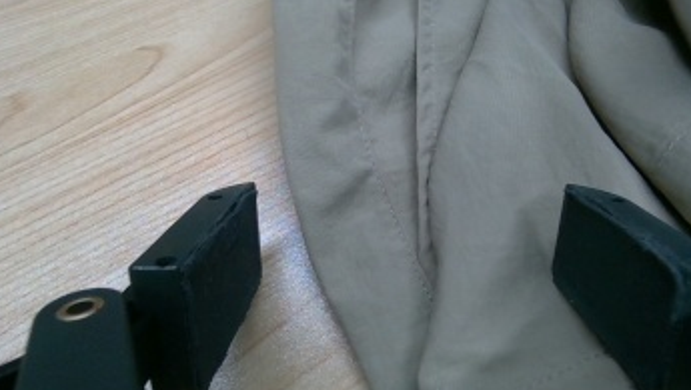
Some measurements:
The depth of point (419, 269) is 9.4 centimetres.
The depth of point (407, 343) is 8.7 centimetres.
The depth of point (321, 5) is 12.4 centimetres.
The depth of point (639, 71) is 12.4 centimetres.
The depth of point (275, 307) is 10.4 centimetres.
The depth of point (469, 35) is 13.3 centimetres.
